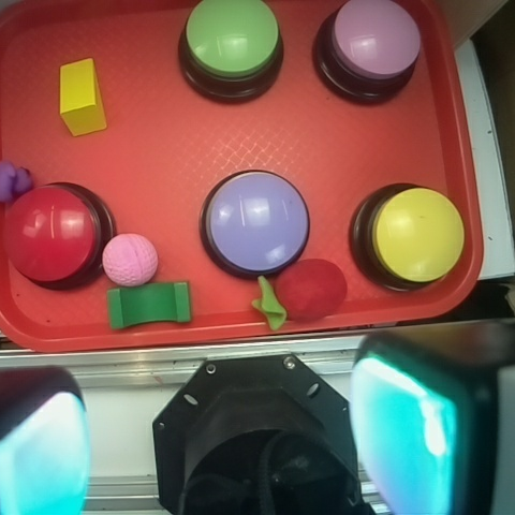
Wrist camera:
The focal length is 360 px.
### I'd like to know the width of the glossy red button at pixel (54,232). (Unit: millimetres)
82 mm

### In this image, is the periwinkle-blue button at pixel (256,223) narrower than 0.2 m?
Yes

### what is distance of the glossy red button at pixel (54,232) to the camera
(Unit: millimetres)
287 mm

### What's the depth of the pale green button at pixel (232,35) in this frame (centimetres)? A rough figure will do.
29 cm

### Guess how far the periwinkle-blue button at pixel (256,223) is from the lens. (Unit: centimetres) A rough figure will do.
29 cm

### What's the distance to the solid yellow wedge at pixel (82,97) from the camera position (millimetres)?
301 mm

